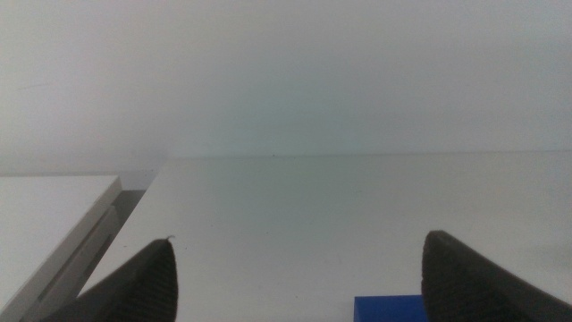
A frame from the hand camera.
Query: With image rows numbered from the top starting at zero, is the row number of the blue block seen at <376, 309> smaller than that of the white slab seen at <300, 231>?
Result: No
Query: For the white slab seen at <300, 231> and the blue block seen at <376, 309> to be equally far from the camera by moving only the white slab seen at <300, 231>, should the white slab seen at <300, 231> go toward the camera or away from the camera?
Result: Toward the camera
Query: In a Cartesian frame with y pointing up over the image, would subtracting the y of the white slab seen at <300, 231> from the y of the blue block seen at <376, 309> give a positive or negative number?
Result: Negative
